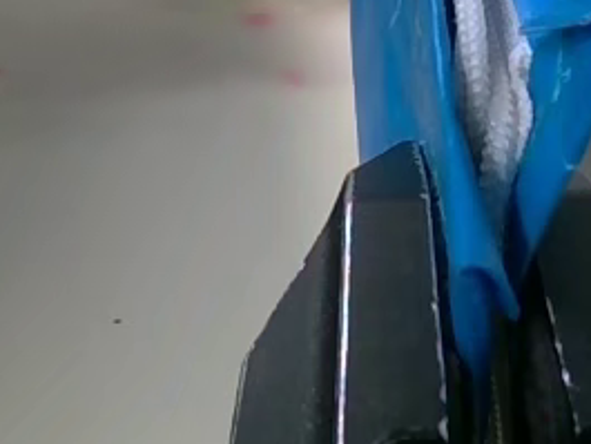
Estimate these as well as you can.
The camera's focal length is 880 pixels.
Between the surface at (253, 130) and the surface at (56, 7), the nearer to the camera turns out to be the surface at (253, 130).
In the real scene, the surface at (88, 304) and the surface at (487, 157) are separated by 128 millimetres, point to point.
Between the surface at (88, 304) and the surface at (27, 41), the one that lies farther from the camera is the surface at (27, 41).
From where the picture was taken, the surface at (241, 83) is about 233 millimetres away.
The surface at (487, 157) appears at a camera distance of 73 millimetres.
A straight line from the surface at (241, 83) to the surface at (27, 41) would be 68 millimetres long.
